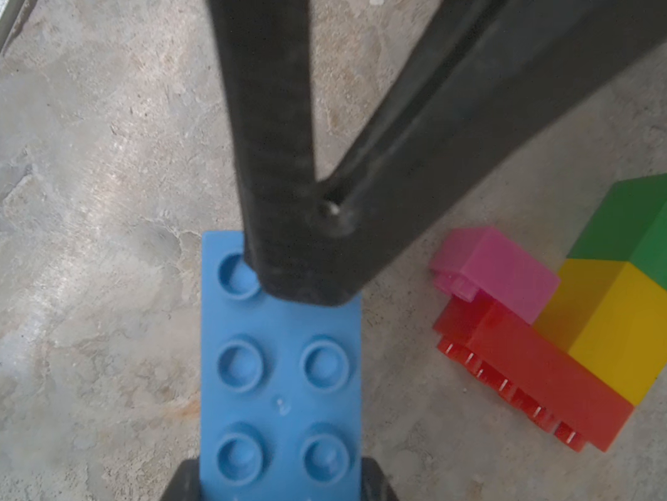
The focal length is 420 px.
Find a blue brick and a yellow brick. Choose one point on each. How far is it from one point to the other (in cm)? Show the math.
Blue brick: at (277, 348), depth: about 8.7 cm
Yellow brick: at (612, 316), depth: about 14.9 cm
Difference across the image: about 11.9 cm
Depth difference = 14.9 - 8.7 = 6.2 cm
Total distance = sqrt(difference across the image^2 + depth difference^2) = sqrt(11.9^2 + 6.2^2) = 13.4 cm
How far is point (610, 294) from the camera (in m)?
0.149
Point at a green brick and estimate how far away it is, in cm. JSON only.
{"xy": [666, 225], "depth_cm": 15.0}
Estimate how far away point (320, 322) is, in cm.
8.7
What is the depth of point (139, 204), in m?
0.181
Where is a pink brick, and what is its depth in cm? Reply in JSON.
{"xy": [477, 262], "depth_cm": 15.5}
